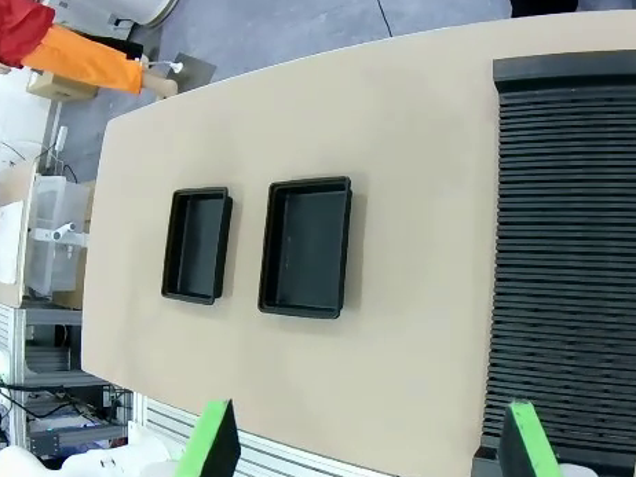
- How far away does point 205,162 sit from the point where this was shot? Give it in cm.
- That's 86.5 cm.
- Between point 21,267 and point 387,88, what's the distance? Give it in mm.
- It's about 1653 mm.
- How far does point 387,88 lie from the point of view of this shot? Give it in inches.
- The camera is 26.1 in from point 387,88.
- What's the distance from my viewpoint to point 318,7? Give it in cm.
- Maybe 193.5 cm.
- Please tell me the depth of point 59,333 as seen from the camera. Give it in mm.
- Estimated at 2316 mm.
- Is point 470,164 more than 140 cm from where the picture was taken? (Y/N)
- N
